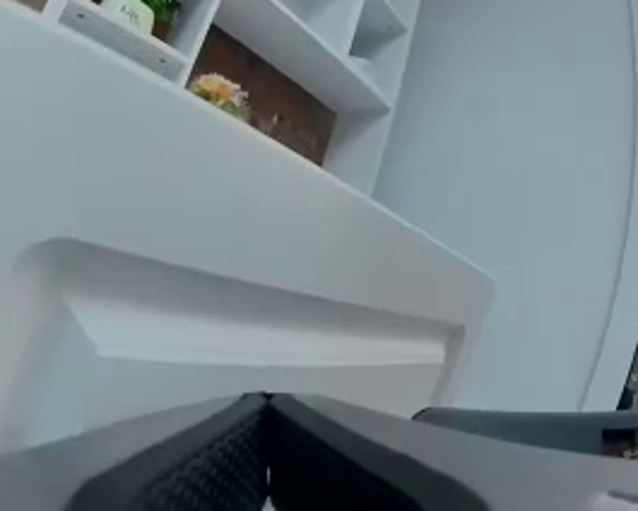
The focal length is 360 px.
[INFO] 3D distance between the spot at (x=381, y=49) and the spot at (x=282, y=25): 52.5 centimetres
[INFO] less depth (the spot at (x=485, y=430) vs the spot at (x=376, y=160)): the spot at (x=485, y=430)
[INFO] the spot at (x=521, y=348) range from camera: 110.4 centimetres
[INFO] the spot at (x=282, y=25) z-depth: 84.2 centimetres
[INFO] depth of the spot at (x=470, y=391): 116.6 centimetres
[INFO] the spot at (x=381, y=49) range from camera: 122.2 centimetres
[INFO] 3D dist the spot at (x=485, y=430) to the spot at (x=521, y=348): 115.4 centimetres
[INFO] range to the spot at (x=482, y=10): 137.5 centimetres
